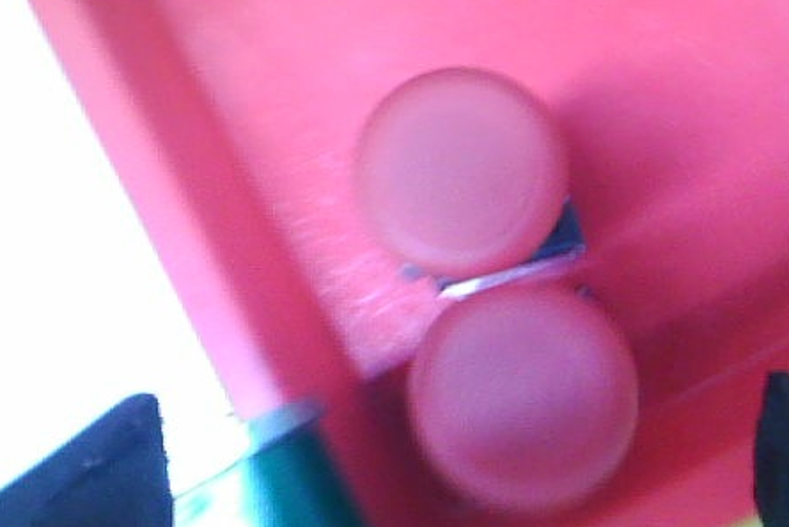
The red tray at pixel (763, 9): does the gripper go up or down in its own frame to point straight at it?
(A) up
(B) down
A

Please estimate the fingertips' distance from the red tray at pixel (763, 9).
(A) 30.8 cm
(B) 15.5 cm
B

